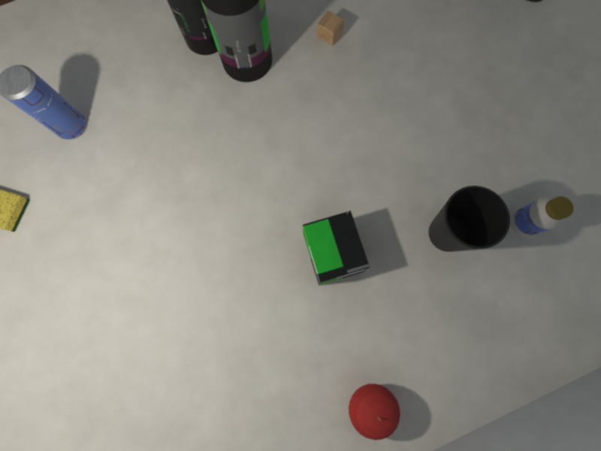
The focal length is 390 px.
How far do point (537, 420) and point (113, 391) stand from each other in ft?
1.907

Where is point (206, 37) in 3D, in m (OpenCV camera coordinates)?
(-0.155, -0.311, 0.648)

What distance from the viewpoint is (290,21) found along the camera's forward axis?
2.299 ft

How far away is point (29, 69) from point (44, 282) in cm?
31.1

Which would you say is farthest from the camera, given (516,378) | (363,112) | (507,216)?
(363,112)

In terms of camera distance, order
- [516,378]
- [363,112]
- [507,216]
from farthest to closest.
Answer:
[363,112] → [516,378] → [507,216]

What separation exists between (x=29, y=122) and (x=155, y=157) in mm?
229

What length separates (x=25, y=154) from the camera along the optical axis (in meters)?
0.651

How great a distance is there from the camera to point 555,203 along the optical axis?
1.725ft

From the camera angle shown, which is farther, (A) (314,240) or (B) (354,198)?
(B) (354,198)

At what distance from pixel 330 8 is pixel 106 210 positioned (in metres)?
0.527

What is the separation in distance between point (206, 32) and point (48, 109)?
0.877 feet

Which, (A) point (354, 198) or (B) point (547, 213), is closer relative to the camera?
(B) point (547, 213)

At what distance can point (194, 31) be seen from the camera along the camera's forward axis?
629mm

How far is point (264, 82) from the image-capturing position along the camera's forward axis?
2.214 ft

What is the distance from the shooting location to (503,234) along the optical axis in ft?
1.646

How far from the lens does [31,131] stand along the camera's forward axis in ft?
2.165

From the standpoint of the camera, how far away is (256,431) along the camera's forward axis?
55.5 centimetres

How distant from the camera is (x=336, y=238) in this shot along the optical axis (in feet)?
1.794

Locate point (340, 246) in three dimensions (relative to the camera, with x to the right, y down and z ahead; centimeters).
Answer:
(5.6, 3.0, 54.4)

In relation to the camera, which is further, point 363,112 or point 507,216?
point 363,112

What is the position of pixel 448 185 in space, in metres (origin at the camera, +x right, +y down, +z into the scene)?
(0.239, -0.065, 0.631)

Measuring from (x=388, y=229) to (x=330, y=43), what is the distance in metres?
0.344
